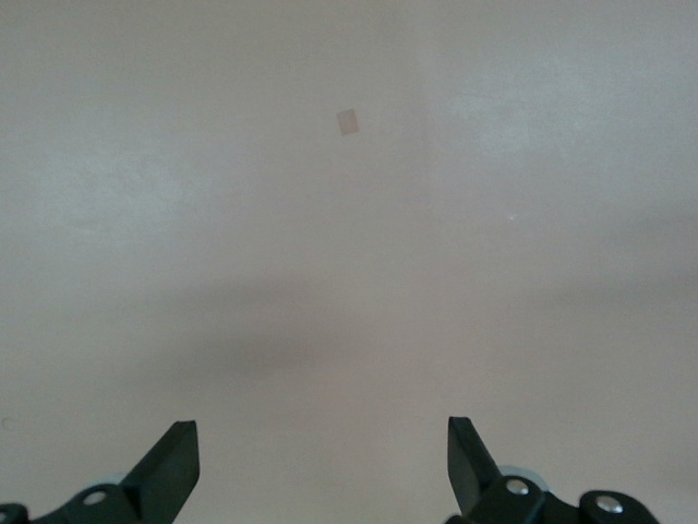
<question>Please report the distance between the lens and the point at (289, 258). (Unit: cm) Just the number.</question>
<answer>57.4</answer>
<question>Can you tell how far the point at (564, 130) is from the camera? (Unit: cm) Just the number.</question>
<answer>52.4</answer>
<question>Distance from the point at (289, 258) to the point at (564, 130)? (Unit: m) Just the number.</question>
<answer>0.387</answer>
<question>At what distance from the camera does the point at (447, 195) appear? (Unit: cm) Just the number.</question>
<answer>54.7</answer>
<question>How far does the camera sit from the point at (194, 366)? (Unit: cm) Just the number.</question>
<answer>61.0</answer>
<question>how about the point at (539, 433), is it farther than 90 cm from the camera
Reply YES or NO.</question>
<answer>NO</answer>
